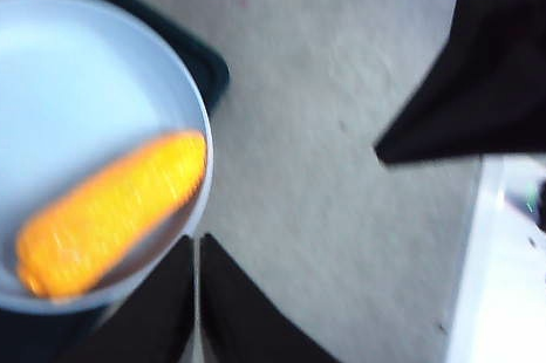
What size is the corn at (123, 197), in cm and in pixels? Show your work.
Real size ≈ 13.5 cm
Edges: (24, 284), (198, 133)
Size in the image = √((198 - 24)² + (284 - 133)²) = 230 px
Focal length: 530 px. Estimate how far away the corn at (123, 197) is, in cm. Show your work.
Distance = focal length · real size / size in the image = 530 · 13.5 / 230 = 31.1 cm
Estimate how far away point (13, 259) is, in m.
0.314
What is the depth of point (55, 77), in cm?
37.4
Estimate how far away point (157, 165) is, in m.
0.314
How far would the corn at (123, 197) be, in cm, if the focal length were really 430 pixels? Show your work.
Distance = focal length · real size / size in the image = 430 · 13.5 / 230 = 25.2 cm
